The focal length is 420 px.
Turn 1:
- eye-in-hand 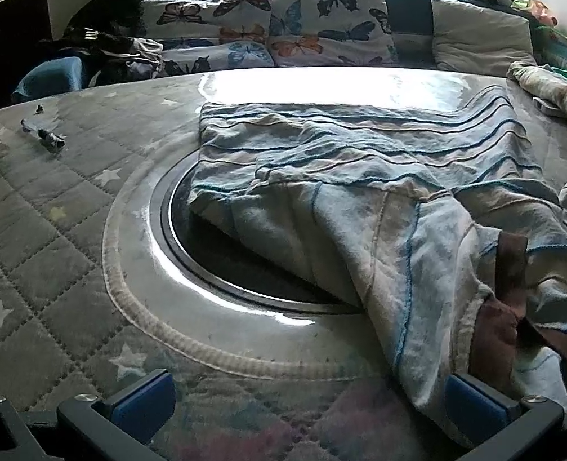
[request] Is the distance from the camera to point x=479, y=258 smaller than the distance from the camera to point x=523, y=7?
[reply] Yes.
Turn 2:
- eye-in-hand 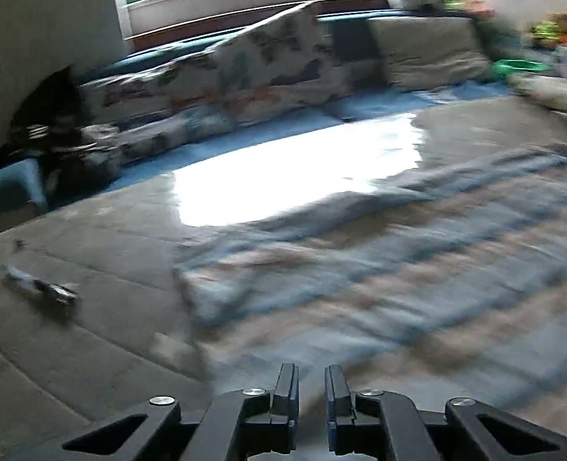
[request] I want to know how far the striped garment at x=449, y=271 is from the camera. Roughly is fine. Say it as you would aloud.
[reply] Two hundred sixty-eight millimetres.
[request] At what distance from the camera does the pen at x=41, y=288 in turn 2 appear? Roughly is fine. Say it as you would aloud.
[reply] Three hundred fifteen millimetres.
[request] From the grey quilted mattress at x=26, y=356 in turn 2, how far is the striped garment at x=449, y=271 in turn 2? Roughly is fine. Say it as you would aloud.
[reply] Three hundred eleven millimetres.
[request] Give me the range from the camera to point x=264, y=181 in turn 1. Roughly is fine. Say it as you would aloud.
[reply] Two hundred ninety-one millimetres.
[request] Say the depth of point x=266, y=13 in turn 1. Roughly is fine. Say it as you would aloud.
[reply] One thousand seven hundred nineteen millimetres.
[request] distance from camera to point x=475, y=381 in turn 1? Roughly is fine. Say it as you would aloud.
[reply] One hundred fourteen millimetres.
